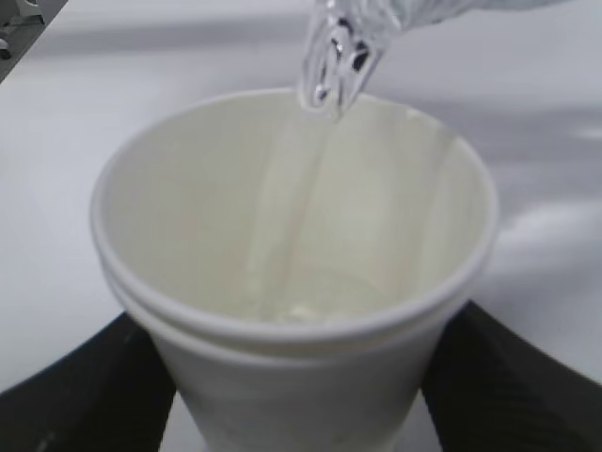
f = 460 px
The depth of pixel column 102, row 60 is 13.2 inches.
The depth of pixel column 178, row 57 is 13.2 inches.
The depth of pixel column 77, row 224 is 8.1 inches.
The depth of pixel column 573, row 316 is 6.6 inches.
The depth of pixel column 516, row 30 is 14.0 inches.
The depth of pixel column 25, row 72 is 12.7 inches.
